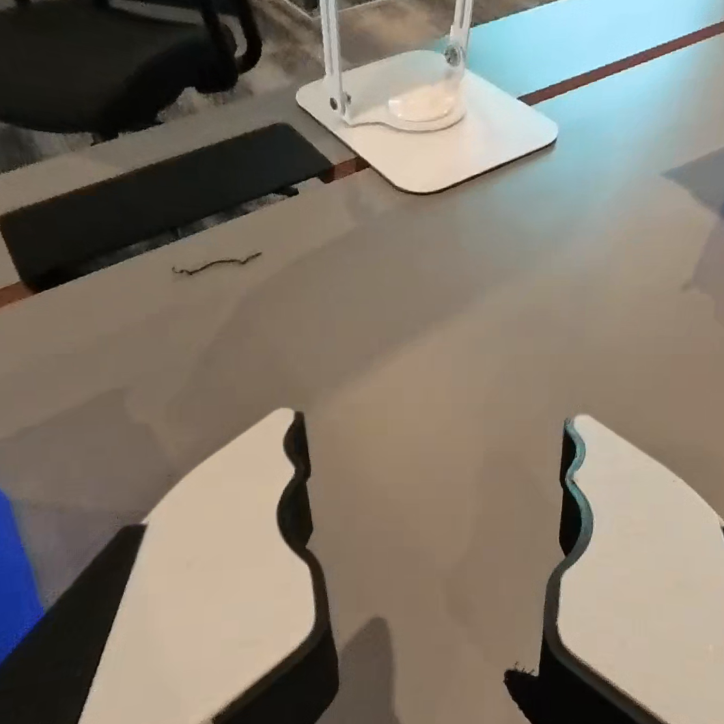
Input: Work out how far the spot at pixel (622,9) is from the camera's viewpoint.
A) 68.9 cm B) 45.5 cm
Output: A)
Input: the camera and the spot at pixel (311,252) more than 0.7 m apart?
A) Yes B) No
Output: B)
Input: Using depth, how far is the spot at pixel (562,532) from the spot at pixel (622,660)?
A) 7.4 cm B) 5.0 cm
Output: B)
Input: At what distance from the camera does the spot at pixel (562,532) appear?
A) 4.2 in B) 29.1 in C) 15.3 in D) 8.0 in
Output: A)
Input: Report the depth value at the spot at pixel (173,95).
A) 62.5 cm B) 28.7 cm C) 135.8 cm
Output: C)
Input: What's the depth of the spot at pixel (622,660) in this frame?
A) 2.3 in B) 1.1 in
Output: A)
